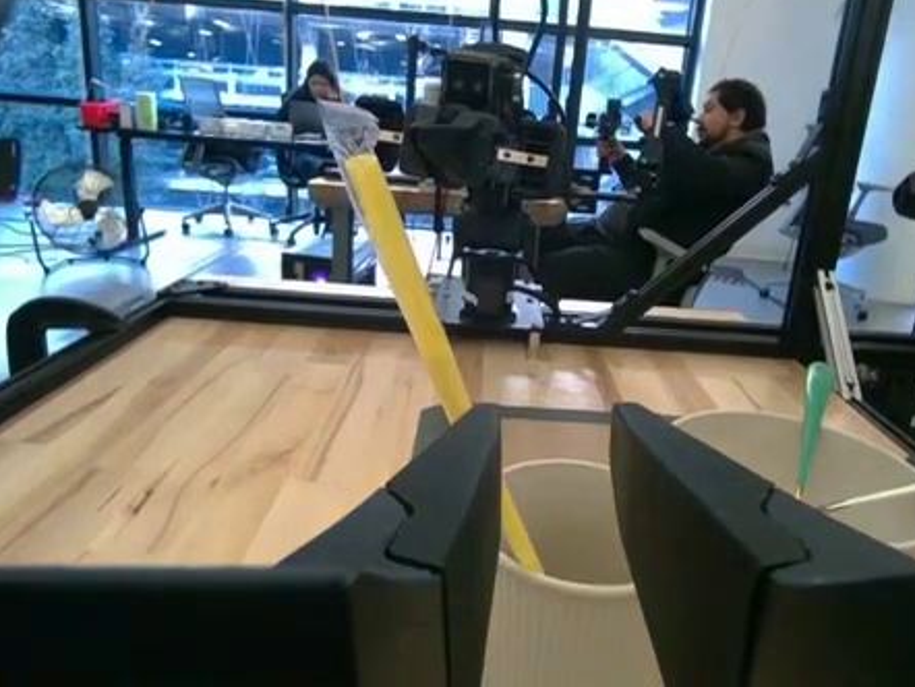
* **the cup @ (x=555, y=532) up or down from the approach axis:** Down.
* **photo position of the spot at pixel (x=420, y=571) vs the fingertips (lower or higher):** Lower.
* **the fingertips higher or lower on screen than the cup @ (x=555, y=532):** Higher.
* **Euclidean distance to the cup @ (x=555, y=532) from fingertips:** 19.8 cm.
